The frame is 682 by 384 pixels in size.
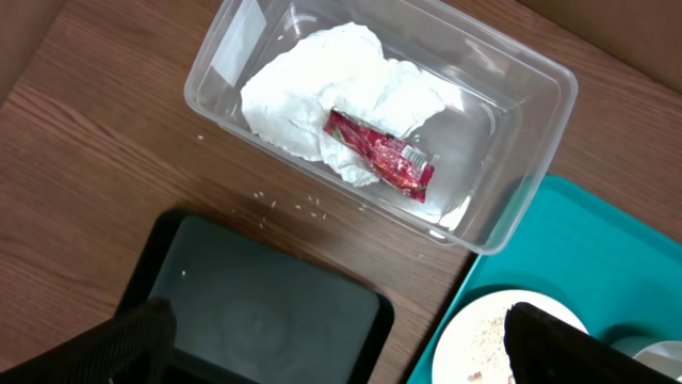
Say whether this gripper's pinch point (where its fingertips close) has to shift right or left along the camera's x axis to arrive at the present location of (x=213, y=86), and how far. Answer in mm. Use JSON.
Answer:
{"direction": "left", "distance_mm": 126}

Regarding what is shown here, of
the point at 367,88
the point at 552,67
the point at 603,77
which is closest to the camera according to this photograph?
the point at 552,67

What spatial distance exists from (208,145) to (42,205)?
0.20m

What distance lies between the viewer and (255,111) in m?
0.38

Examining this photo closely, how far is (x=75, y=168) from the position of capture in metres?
0.40

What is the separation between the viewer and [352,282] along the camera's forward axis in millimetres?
402

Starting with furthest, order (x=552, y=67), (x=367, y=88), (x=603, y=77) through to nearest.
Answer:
(x=603, y=77), (x=367, y=88), (x=552, y=67)

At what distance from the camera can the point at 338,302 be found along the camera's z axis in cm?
39.9

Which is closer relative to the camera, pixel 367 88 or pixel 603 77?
pixel 367 88

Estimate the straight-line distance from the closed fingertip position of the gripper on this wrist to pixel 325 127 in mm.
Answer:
303

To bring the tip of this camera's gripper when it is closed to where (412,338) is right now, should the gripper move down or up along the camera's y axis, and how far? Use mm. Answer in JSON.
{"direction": "down", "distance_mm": 136}

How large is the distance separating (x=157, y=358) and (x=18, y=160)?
460mm

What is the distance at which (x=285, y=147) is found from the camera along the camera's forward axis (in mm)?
386

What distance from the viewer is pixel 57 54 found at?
40.2 cm

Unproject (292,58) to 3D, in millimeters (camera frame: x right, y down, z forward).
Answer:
(-57, -151, 386)

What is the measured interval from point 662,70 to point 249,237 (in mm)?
517

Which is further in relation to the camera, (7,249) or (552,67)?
(7,249)

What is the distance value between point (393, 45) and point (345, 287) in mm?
286

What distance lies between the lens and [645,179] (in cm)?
41.7

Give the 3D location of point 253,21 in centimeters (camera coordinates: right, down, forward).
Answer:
(-9.2, -17.4, 34.9)

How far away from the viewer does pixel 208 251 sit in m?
0.40

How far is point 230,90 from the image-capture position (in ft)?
1.22

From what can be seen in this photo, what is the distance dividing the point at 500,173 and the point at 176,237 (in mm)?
378

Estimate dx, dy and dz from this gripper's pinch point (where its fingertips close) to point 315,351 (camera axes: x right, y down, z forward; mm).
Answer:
(-31, 147, 301)

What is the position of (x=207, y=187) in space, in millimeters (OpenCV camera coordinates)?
(-158, -7, 402)

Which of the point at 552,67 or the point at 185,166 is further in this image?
the point at 185,166

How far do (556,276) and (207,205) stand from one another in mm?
420
